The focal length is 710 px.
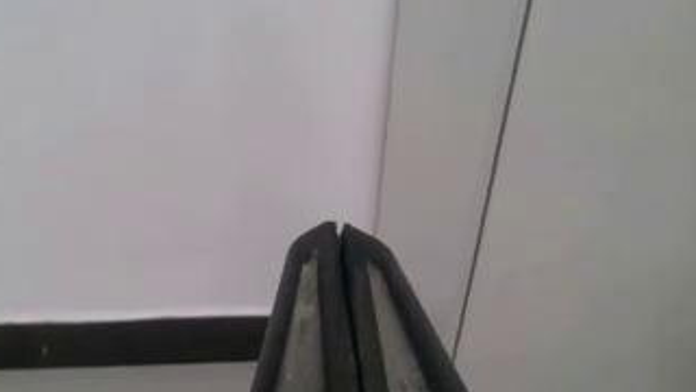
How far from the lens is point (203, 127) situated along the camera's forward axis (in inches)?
29.01

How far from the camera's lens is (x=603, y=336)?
60.9cm

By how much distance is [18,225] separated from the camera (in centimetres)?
74.4

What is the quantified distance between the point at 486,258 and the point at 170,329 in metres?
0.45

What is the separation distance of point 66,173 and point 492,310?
0.46 meters

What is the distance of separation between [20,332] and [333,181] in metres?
0.41

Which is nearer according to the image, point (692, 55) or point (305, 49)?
point (692, 55)

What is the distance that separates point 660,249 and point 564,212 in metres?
0.10

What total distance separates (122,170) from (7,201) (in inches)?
5.15

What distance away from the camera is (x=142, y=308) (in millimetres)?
819

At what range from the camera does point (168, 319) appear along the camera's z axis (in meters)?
0.82

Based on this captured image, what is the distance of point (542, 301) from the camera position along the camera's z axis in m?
0.57

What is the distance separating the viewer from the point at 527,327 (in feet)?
1.92

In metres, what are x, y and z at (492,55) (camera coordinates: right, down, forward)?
(0.088, -0.086, 0.463)

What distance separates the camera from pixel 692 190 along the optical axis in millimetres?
541

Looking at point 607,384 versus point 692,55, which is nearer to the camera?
point 692,55

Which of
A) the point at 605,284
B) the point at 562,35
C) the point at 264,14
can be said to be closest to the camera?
the point at 562,35

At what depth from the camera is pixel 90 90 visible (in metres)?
0.70

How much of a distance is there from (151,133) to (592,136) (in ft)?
1.43

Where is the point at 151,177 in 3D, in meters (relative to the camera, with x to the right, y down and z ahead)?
(-0.214, -0.020, 0.750)

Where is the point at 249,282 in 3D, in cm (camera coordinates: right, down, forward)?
(-12.0, 10.3, 83.1)

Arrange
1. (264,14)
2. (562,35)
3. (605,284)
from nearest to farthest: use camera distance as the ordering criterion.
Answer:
(562,35) < (605,284) < (264,14)

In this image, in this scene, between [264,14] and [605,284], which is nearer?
[605,284]
